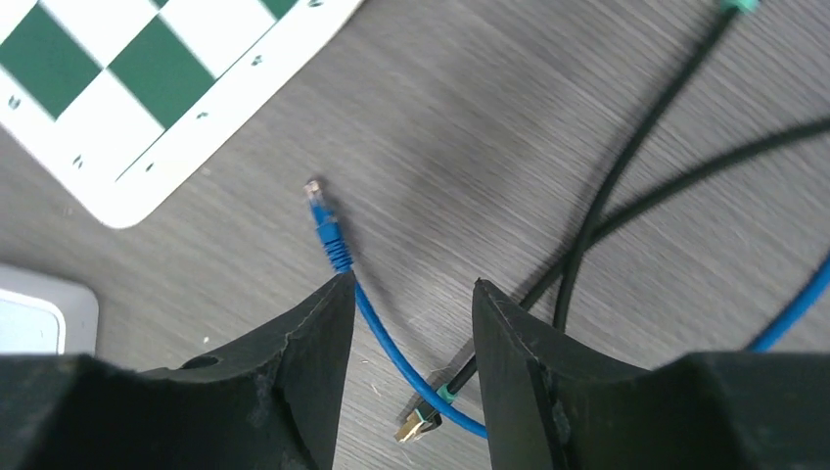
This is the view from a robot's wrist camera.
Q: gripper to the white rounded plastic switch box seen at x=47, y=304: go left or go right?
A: Left.
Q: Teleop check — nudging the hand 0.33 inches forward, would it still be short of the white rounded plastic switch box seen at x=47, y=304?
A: Yes.
